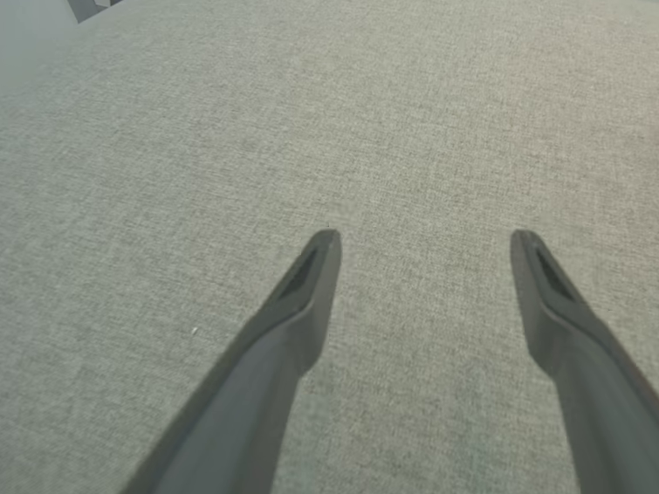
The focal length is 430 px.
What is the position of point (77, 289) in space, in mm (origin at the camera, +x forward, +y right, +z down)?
(172, -90, 15)

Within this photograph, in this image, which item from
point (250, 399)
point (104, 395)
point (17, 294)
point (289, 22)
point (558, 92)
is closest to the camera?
point (250, 399)

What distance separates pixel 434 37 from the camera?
257mm

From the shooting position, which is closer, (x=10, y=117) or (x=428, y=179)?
(x=428, y=179)

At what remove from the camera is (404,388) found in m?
0.14

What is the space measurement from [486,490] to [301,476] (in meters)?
0.05

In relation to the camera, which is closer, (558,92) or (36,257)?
(36,257)

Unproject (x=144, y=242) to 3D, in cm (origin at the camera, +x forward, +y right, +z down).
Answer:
(18.0, -7.0, -0.2)

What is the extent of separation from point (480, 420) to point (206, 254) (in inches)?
4.53

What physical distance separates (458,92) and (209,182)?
13.4 cm

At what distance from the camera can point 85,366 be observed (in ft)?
0.52

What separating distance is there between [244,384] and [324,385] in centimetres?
7.4

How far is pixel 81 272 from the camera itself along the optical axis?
0.18 m

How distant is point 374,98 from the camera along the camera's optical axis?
0.720 ft

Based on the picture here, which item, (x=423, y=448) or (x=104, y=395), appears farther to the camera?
(x=104, y=395)

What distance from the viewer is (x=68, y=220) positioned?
190 millimetres

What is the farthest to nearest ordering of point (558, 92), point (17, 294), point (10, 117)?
point (10, 117) > point (558, 92) > point (17, 294)

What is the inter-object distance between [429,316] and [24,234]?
162 mm

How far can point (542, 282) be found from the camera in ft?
0.26

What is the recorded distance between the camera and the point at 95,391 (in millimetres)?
153

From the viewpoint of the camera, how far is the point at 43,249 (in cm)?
18.4

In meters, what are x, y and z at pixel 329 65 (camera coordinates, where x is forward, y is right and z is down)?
(0.241, 0.000, -0.104)

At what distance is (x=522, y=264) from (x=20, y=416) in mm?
160
